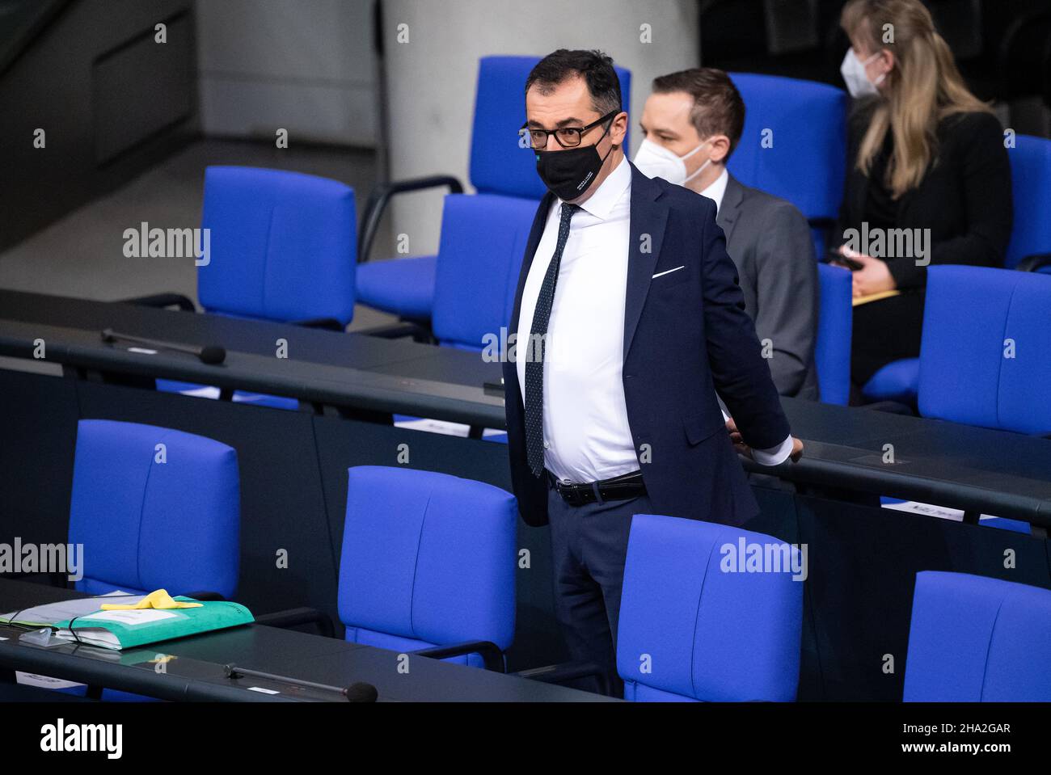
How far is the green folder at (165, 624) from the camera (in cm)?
587.9
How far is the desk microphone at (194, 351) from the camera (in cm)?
835.5
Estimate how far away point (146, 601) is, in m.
6.11
